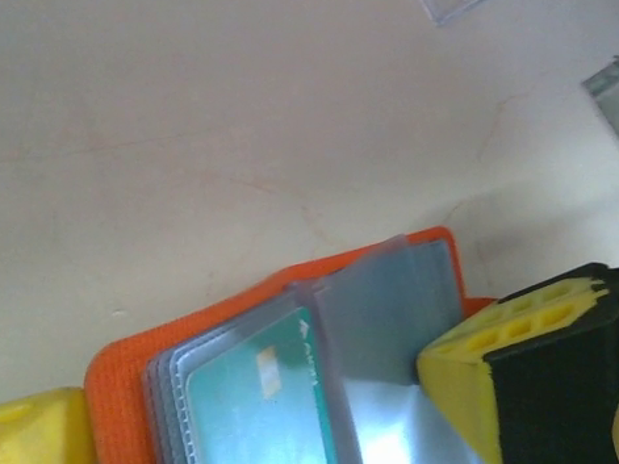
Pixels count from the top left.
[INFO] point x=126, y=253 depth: 14cm
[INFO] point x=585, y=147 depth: 25cm
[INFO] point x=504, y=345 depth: 14cm
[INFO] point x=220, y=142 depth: 15cm
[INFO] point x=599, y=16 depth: 26cm
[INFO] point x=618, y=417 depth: 9cm
